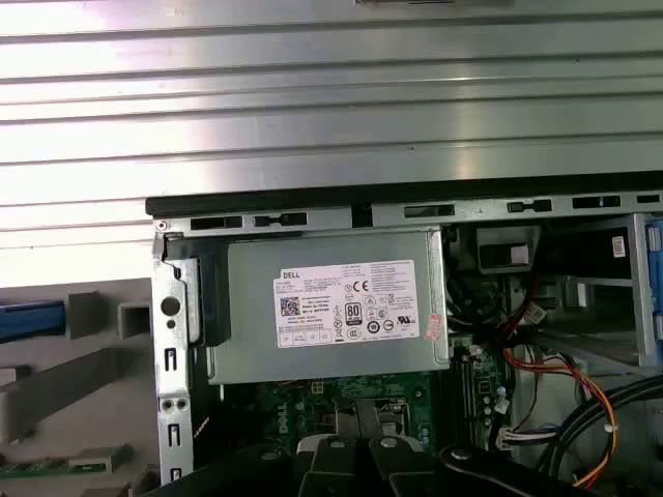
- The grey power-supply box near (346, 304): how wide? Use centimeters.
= 7.6
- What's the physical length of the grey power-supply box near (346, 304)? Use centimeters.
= 11.7
